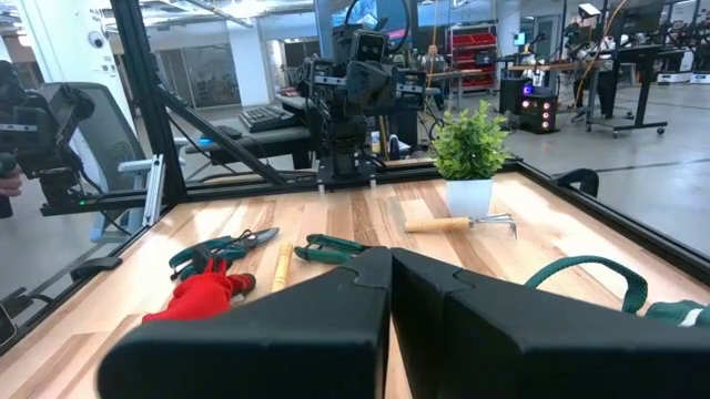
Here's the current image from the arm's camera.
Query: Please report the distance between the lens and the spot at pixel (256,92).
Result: 444.0 centimeters or so.
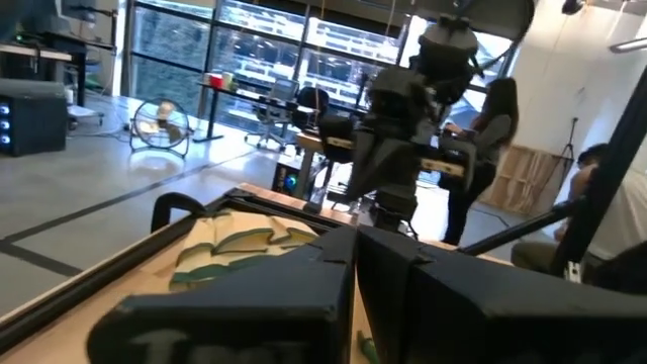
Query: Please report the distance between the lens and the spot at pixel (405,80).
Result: 33.4 centimeters or so.
